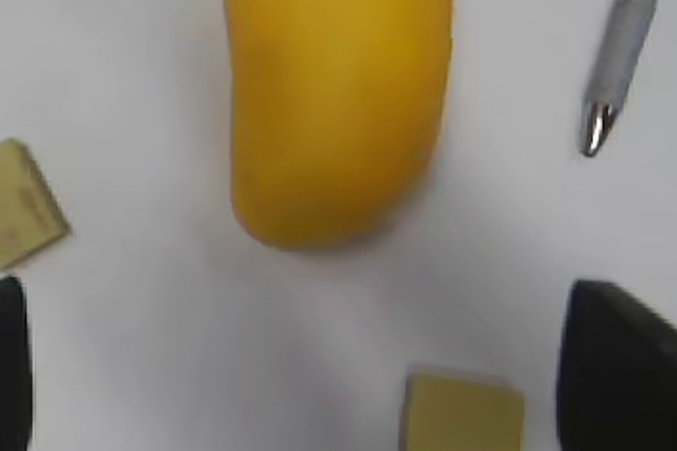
Question: How far in front of the end effector tip, along its axis, is the mango? In cm, please. Leave out the unit.
Answer: 12.4

Question: How far to the side of the end effector does the mango lie? In cm, please. Leave out the unit. Use signs: + is right.
Answer: 1.3

